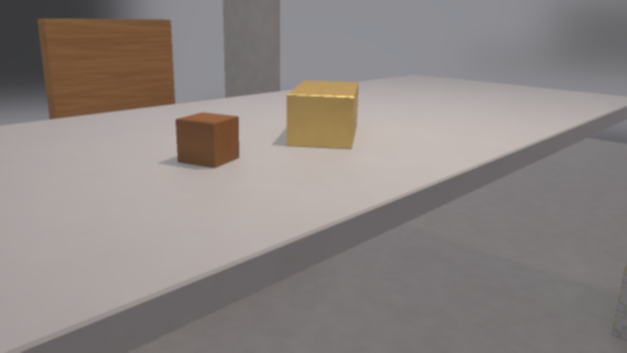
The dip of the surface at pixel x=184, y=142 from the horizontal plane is 90 deg.
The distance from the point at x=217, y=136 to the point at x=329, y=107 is 15 cm.
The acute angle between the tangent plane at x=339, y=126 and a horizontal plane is 90 deg.
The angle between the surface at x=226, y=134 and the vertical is 0 deg.
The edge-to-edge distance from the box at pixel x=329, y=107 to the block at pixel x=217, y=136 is 8 cm.
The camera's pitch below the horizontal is 17 deg.
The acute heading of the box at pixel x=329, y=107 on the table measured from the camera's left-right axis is 83 deg.
